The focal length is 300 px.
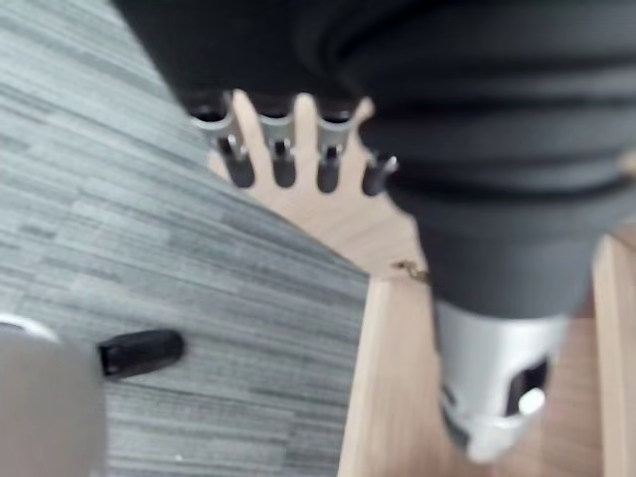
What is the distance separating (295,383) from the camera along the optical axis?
59.9 centimetres

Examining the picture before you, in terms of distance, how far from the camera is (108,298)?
0.50 m

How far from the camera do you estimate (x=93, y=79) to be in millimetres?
569

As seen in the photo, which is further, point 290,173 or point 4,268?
point 4,268

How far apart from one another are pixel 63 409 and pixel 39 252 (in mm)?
445

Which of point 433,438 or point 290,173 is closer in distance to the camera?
point 290,173

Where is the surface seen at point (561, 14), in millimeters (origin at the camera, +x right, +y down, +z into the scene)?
(26, -25, 32)

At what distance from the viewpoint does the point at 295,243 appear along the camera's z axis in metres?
0.66

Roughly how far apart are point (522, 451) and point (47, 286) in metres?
0.93

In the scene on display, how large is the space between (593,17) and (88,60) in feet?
2.61

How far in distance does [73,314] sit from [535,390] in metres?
0.62

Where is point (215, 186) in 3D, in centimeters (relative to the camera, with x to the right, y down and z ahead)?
(-22.7, -12.0, 61.7)

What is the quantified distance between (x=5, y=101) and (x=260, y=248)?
496mm

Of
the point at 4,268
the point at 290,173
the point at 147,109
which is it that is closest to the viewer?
the point at 290,173

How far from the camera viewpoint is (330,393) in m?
0.62

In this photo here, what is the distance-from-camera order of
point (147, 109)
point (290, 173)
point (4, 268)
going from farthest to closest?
1. point (147, 109)
2. point (4, 268)
3. point (290, 173)

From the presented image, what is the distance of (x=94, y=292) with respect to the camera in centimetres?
49.7

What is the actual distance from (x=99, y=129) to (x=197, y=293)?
13.74 inches

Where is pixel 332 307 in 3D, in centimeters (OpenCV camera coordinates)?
(1.4, 13.9, 66.6)

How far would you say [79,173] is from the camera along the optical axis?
52.6cm

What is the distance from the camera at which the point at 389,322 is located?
643mm

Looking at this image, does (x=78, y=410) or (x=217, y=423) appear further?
(x=217, y=423)

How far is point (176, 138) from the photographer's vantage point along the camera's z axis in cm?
60.8
